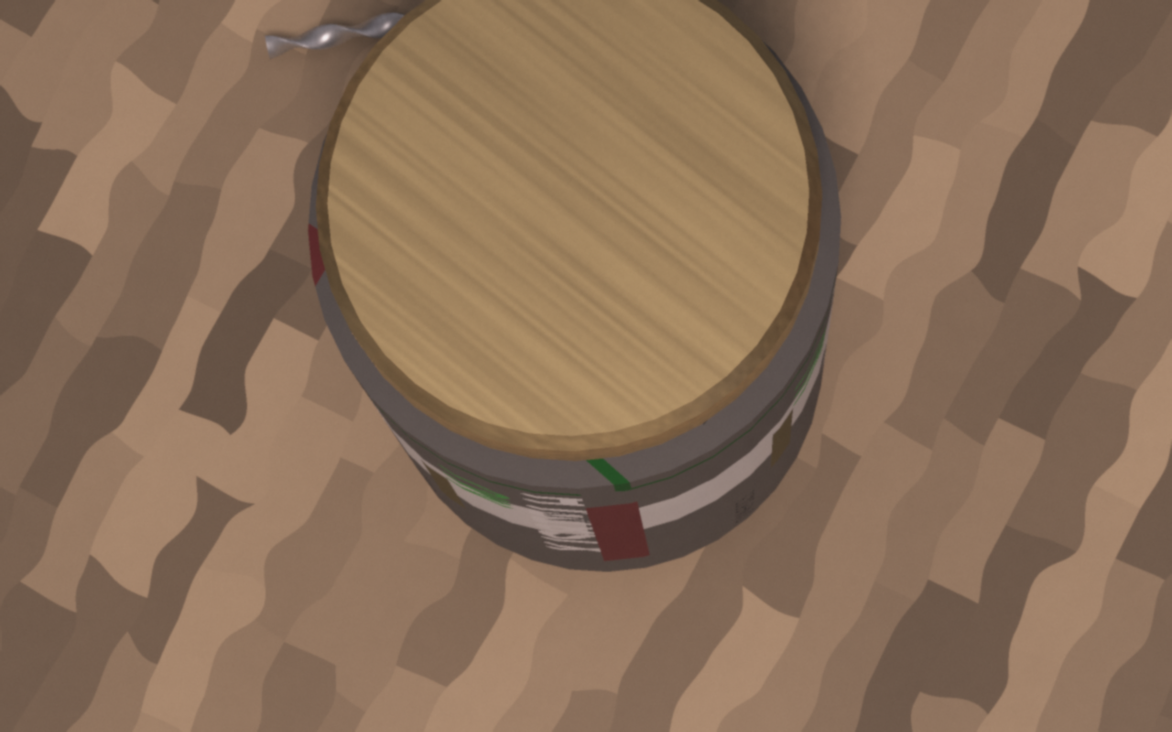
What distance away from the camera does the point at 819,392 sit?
685mm

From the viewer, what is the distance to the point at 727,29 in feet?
1.781

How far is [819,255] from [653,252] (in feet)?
0.099

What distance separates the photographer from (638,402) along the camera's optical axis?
1.754ft

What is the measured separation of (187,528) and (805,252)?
190mm

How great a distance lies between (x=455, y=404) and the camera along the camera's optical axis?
0.536 metres

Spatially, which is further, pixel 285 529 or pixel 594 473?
pixel 285 529

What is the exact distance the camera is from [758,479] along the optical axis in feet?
2.079

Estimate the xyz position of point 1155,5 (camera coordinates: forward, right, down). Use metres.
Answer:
(0.694, 0.109, -0.069)

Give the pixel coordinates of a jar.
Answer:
(581, 267)

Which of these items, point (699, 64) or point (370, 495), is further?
point (370, 495)

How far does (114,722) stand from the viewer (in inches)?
26.81

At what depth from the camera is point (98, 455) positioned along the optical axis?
2.261 ft

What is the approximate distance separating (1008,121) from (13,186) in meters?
0.191

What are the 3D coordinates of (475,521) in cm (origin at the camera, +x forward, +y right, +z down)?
(65.2, -2.0, 2.8)

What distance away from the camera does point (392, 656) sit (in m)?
0.681

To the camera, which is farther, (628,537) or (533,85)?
(628,537)

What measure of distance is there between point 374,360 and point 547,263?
2.9cm
